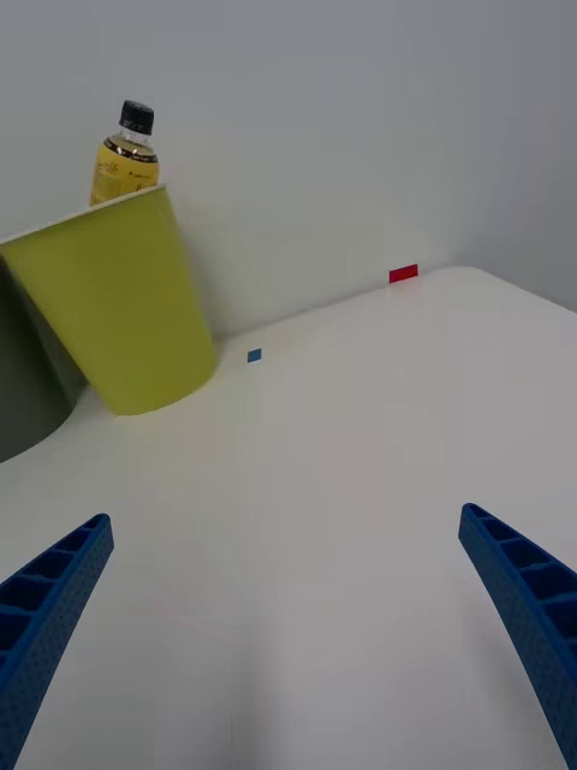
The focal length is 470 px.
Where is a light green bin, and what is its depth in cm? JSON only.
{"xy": [114, 302], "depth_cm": 50.3}
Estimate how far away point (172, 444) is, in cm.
47.8
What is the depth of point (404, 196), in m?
0.655
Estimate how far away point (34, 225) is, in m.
0.620
